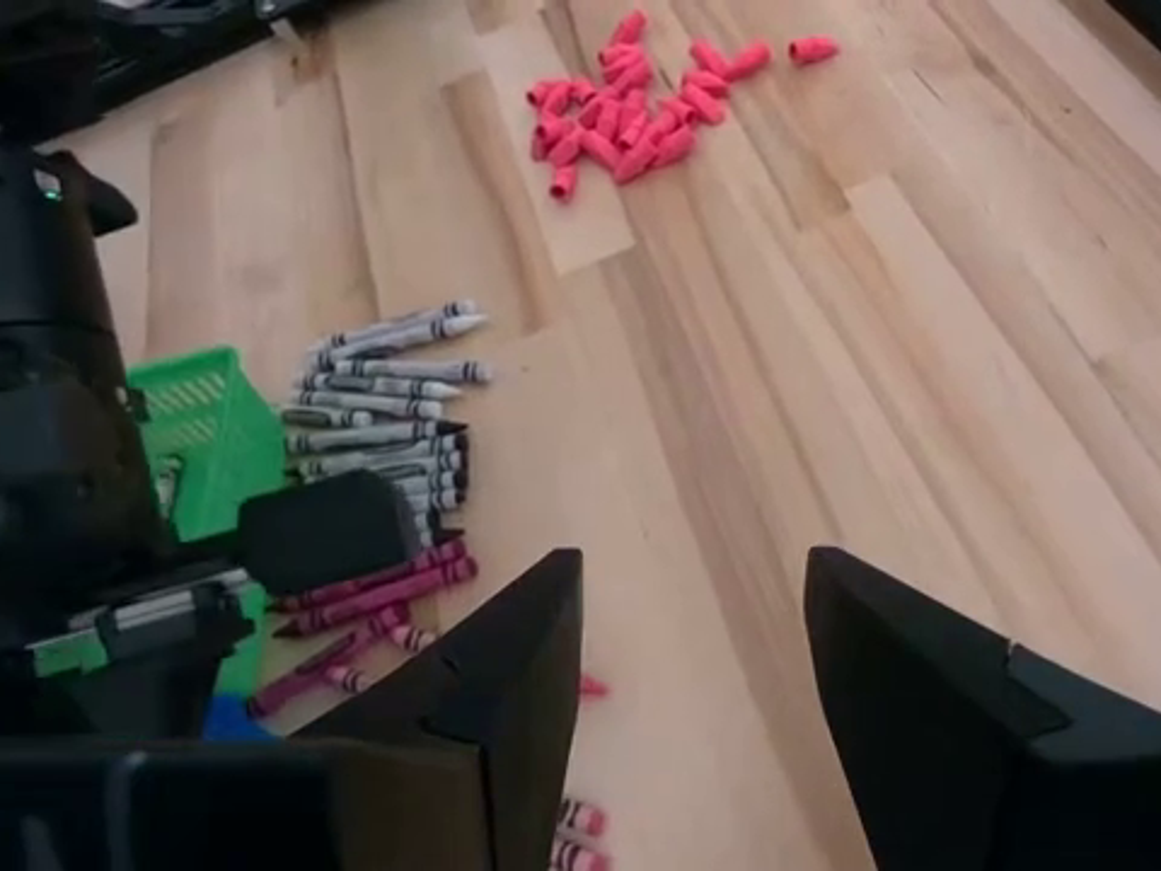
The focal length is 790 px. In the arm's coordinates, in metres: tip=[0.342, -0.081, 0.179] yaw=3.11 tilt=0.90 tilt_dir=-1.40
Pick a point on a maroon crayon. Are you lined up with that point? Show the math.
Maroon crayon: at (448, 552)
Spot straight below the gripper: (796, 757)
Gap right in the image ≈ -0.133 m
Gap up in the image ≈ 0.083 m
Image right, in the arm's axes = (cos(yaw), sin(yaw)) = (cos(3.11), sin(3.11)) = (-1.000, 0.032)
Image up, in the arm's axes = (-sin(yaw), cos(yaw)) = (-0.032, -1.000)
Move = gap right × image right + gap up × image up = -0.133 × (-1.000, 0.032) + 0.083 × (-0.032, -1.000) = (0.130, -0.087) m
Target = tip + move = (0.342, -0.081) + (0.130, -0.087) = (0.472, -0.168) m
Distance to move = √(0.130² + (-0.087)²) = 0.156 m
Lined up (within 0.02 m)? 0.156 ≥ 0.02, so no
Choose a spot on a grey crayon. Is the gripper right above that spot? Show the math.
Grey crayon: at (388, 407)
Spot straight below the gripper: (796, 757)
Gap right in the image ≈ -0.169 m
Gap up in the image ≈ 0.156 m
Image right, in the arm's axes = (cos(yaw), sin(yaw)) = (cos(3.11), sin(3.11)) = (-1.000, 0.032)
Image up, in the arm's axes = (-sin(yaw), cos(yaw)) = (-0.032, -1.000)
Move = gap right × image right + gap up × image up = -0.169 × (-1.000, 0.032) + 0.156 × (-0.032, -1.000) = (0.164, -0.161) m
Target = tip + move = (0.342, -0.081) + (0.164, -0.161) = (0.506, -0.242) m
Distance to move = √(0.164² + (-0.161)²) = 0.230 m
Lined up (within 0.02 m)? 0.230 ≥ 0.02, so no
